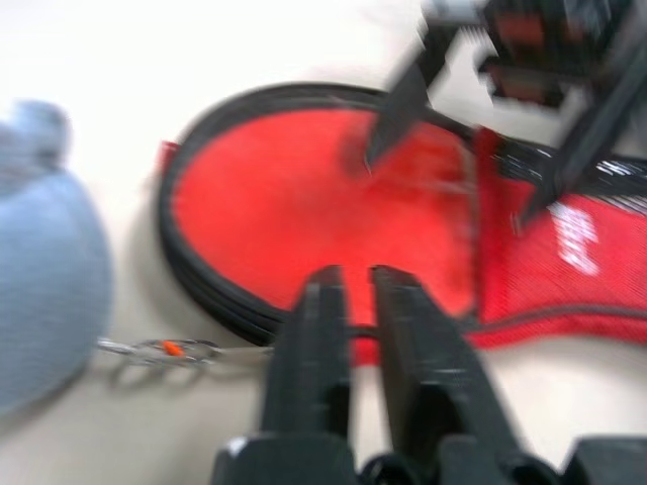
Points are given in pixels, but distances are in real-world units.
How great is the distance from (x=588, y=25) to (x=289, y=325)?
150 millimetres

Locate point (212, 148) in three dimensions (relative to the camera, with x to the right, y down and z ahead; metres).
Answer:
(-0.058, -0.051, 0.208)

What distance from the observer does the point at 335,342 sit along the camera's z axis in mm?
70

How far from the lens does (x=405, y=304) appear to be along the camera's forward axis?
0.08 m

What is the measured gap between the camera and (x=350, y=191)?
19.9 centimetres

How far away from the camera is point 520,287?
0.565 ft

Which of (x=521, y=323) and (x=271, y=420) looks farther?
(x=521, y=323)

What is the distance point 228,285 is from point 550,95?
0.15 metres

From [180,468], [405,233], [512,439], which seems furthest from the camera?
[405,233]

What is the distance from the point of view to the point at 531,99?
17.7 cm

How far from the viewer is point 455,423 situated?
63mm

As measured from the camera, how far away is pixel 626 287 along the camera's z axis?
175 millimetres

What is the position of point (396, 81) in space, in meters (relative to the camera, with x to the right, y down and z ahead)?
(0.034, -0.078, 0.189)

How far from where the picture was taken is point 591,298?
0.562 ft

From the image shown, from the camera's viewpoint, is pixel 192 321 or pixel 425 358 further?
pixel 192 321

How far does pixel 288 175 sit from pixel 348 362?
0.482 feet

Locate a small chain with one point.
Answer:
(161, 350)
